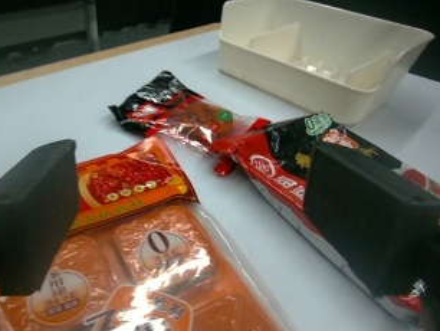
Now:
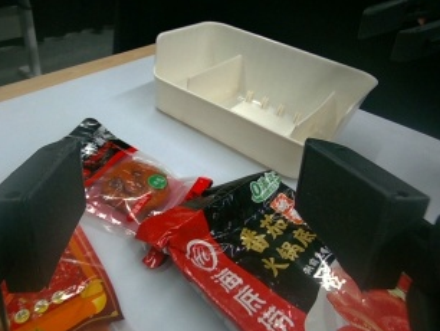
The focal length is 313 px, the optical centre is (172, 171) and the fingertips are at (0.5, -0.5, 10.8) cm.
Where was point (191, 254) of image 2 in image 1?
[254, 164]
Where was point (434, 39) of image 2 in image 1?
out of view
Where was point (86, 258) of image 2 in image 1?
[170, 163]
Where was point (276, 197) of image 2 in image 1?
[328, 132]
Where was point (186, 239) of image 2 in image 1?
[250, 152]
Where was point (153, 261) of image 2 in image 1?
[222, 171]
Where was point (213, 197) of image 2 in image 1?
[272, 128]
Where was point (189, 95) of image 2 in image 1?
[250, 53]
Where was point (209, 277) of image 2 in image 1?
[269, 178]
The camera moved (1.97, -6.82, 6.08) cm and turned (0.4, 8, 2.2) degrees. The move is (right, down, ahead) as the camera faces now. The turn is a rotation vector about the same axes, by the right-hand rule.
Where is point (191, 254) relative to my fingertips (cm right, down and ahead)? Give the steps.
In image 1: (254, 164)
Lens distortion: small
Without the rotation = (254, 164) rotated by (-0.4, -8, -2.2) degrees = (208, 164)
Parallax in y = 164 - 254 = -90 px
Pixels from centre = 164 - 171 = -7 px
Depth = (focal length * move down - pixels from centre * move ahead) / parallax = (313 * (-6.82) - (-7) * 6.08) / (-90) = (-2134.66 - (-42.56)) / (-90) = -2092.1 / (-90) = 23.2 cm
Right of the camera = (x - centre x) * depth / focal length = (191 - 172) * 23.2 / 313 = 1.4 cm
Down from the camera = (y - centre y) * depth / focal length = (254 - 171) * 23.2 / 313 = 6.2 cm
Offset = (right, down, depth) - fingertips = (1.4, 6.2, 23.2) - (0.5, -0.5, 10.8) = (0.9, 6.7, 12.4) cm
If I closed now, would that point be between the fingertips? no
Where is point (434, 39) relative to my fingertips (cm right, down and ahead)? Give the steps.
In image 1: out of view, so can't triangulate
Depth by eye ≈ 23.3 cm
Right of the camera ≈ 19.7 cm
Down from the camera ≈ -9.9 cm
Offset = (right, down, depth) - fingertips = (19.7, -9.9, 23.3) - (0.5, -0.5, 10.8) = (19.2, -9.4, 12.5) cm
If I closed now, would that point be between the fingertips? no
